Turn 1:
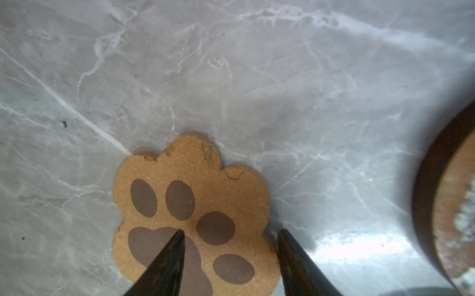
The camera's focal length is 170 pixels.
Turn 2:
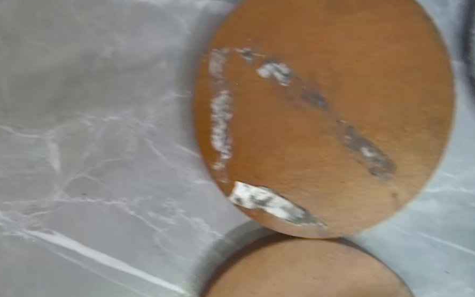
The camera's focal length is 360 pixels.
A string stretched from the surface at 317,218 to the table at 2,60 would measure 6.5 inches.
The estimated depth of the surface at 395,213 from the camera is 7.3 inches.
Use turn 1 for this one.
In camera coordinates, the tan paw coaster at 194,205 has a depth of 3.9 inches.
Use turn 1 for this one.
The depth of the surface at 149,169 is 4.1 inches.
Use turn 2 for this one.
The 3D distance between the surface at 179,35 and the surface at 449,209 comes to 5.8 inches.
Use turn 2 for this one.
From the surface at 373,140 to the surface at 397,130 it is 0.4 inches.
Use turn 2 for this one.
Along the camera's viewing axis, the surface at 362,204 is 6.7 inches out.
